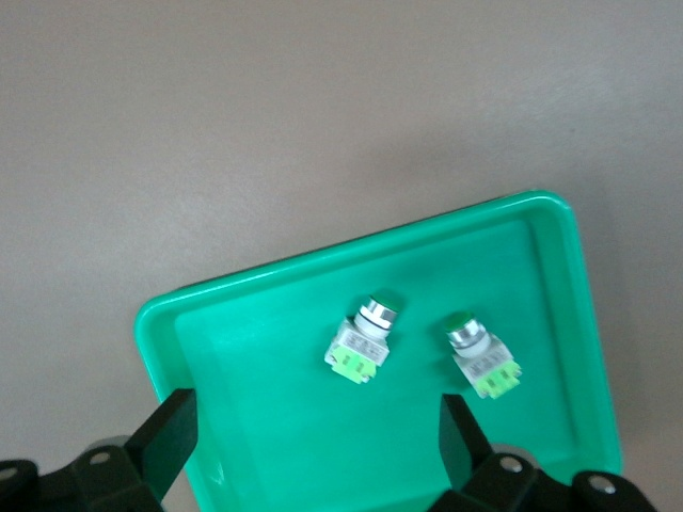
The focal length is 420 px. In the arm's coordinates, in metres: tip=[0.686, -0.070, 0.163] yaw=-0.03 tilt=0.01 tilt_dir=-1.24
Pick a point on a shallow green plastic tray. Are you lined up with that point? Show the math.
Shallow green plastic tray: at (297, 437)
Going straight down, the gripper lands at: (331, 318)
Gap right in the image ≈ -0.032 m
Gap up in the image ≈ -0.103 m
Image right, in the arm's axes = (cos(yaw), sin(yaw)) = (cos(-0.03), sin(-0.03)) = (1.000, -0.030)
Image up, in the arm's axes = (-sin(yaw), cos(yaw)) = (0.030, 1.000)
Move = gap right · image right + gap up · image up = -0.032 · (1.000, -0.030) + (-0.103) · (0.030, 1.000) = (-0.035, -0.102) m
New position = tip + move = (0.686, -0.070) + (-0.035, -0.102) = (0.651, -0.172) m
Length of the move = √((-0.035)² + (-0.102)²) = 0.108 m
Lined up (within 0.02 m)? 0.108 ≥ 0.02, so no
